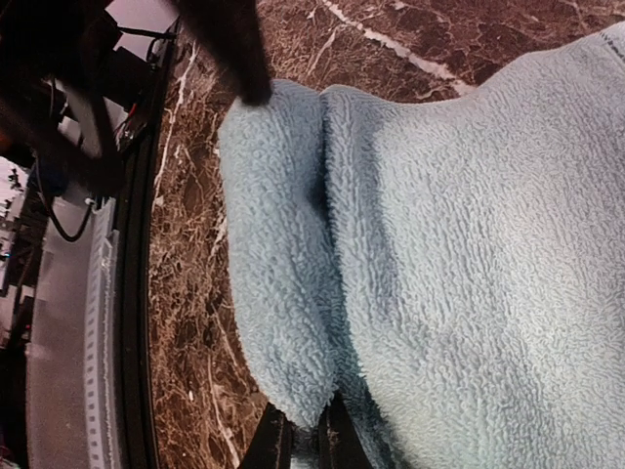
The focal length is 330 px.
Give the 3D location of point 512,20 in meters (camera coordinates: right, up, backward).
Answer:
(0.088, 0.091, -0.102)

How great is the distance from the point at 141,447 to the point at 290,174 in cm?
19.3

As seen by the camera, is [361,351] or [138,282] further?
[138,282]

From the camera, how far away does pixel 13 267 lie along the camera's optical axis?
82.76 inches

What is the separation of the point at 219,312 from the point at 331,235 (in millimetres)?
87

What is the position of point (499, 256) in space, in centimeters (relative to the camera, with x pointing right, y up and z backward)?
(5.0, -0.5, -7.5)

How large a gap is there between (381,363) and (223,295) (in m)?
0.098

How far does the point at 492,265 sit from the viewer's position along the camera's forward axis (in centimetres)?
7.5

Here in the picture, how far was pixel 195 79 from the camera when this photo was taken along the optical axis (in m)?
0.275

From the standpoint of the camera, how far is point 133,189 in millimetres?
278

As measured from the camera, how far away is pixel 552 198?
70mm

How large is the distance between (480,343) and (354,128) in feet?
0.235

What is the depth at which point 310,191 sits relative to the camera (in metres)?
0.093

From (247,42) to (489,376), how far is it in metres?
0.102

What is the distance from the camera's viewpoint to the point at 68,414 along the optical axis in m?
0.250

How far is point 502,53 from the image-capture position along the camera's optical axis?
10.2 cm

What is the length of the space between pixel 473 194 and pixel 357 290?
40mm

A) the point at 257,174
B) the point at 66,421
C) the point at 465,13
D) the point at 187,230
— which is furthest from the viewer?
the point at 66,421

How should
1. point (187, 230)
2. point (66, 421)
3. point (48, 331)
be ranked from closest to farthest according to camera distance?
point (187, 230)
point (66, 421)
point (48, 331)

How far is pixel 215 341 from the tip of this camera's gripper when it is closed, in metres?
0.070

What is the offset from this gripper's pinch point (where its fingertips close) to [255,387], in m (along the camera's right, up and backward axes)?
(-0.020, -0.011, -0.033)

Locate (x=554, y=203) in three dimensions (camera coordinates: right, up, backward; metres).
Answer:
(0.064, 0.008, -0.069)

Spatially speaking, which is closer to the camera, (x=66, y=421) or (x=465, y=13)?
(x=465, y=13)

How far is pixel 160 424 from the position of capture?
0.158 m

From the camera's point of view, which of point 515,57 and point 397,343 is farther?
point 515,57

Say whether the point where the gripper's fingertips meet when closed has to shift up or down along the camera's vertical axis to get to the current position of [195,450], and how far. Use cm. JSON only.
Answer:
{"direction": "down", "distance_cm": 5.4}

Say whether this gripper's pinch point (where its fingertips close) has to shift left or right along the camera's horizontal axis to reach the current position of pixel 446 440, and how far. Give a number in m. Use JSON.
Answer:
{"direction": "right", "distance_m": 0.034}
